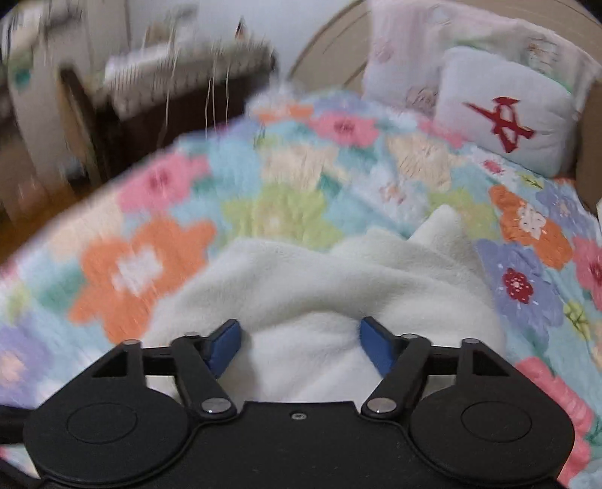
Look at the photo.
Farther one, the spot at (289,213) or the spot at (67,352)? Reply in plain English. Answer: Between the spot at (289,213) and the spot at (67,352), the greater distance from the camera belongs to the spot at (289,213).
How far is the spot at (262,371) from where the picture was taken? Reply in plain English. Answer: The spot at (262,371) sits 0.123m from the camera.
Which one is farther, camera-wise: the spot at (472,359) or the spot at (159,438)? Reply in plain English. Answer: Of the spot at (472,359) and the spot at (159,438), the one with the larger depth is the spot at (472,359).
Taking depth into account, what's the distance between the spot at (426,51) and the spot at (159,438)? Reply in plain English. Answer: The real-world distance between the spot at (426,51) and the spot at (159,438) is approximately 0.802m.
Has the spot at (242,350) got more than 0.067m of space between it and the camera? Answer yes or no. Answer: yes
